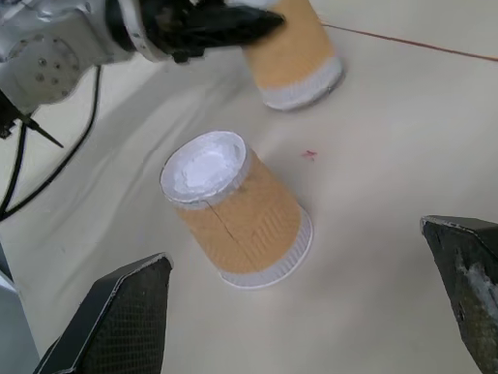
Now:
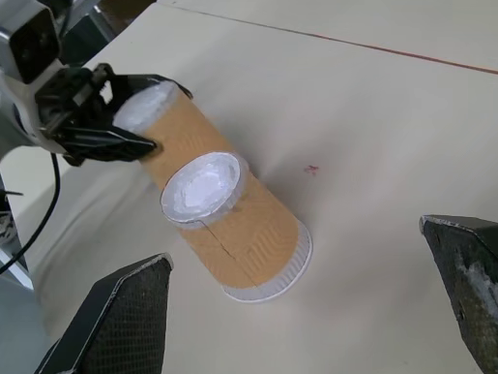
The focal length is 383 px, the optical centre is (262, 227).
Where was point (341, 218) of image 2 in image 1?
[343, 203]
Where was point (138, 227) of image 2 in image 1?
[127, 213]
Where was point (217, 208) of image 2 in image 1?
[222, 188]
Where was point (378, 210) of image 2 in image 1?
[380, 196]
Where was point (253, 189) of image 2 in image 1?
[259, 169]
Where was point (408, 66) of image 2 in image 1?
[406, 54]
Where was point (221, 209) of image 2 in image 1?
[227, 189]
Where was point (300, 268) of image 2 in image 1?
[302, 254]
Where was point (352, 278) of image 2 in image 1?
[356, 263]
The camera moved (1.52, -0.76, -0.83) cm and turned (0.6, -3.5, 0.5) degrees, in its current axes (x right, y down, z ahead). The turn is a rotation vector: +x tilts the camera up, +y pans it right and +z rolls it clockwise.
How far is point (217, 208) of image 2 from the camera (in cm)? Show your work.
Match in image 1: (222, 188)
Lens distortion: small
Without the rotation = (222, 188) rotated by (-0.6, 3.5, -0.5) degrees = (245, 192)
Parallax in x = 245 - 217 = 28 px
Pixels from centre = 245 - 262 = -17 px
Depth = (focal length · move right - pixels from centre · move ahead) / parallax = (383 · 1.52 - (-17) · (-0.83)) / 28 = (582.16 - 14.11) / 28 = 568.05 / 28 = 20.3 cm
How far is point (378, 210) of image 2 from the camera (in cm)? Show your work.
Match in image 1: (380, 196)
Lens distortion: small
Without the rotation = (380, 196) rotated by (-0.6, 3.5, -0.5) degrees = (406, 198)
Parallax in x = 406 - 378 = 28 px
Pixels from centre = 406 - 262 = 144 px
Depth = (focal length · move right - pixels from centre · move ahead) / parallax = (383 · 1.52 - 144 · (-0.83)) / 28 = (582.16 - (-119.52)) / 28 = 701.68 / 28 = 25.1 cm
